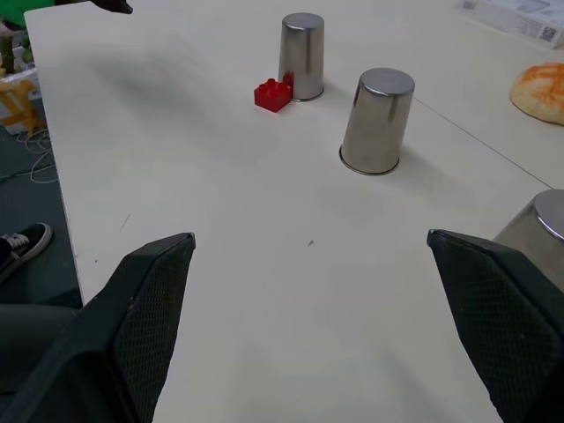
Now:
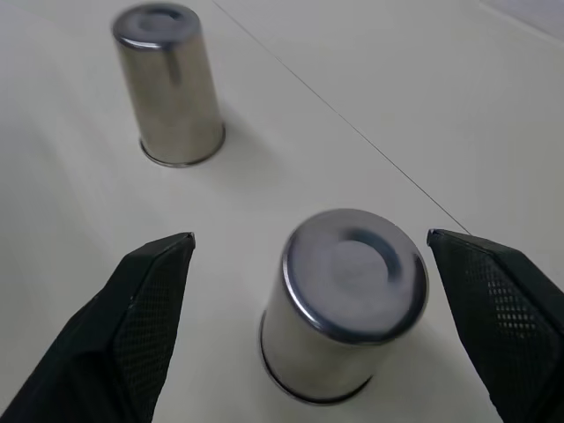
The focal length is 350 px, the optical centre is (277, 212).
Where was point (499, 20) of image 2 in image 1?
[472, 17]
